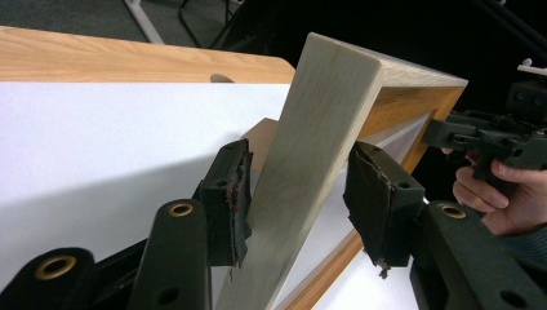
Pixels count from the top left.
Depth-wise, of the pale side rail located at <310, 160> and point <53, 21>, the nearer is the pale side rail located at <310, 160>.
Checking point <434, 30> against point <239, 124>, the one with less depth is point <239, 124>.
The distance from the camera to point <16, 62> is 256 mm.
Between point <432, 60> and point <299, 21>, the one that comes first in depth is point <432, 60>.
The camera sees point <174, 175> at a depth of 252 mm.
